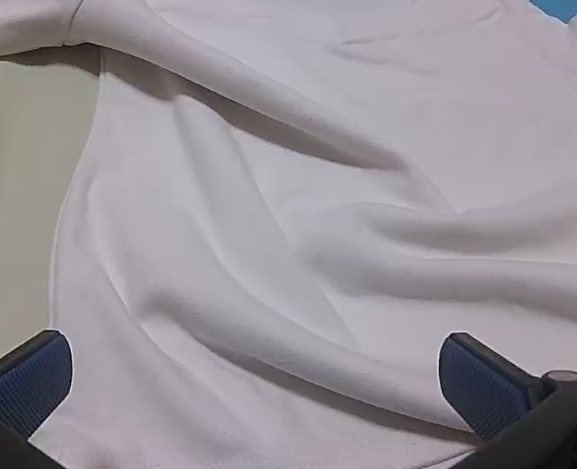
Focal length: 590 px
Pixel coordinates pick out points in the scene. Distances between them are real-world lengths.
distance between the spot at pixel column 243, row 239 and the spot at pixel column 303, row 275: 4 cm
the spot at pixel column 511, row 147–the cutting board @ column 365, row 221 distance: not in frame
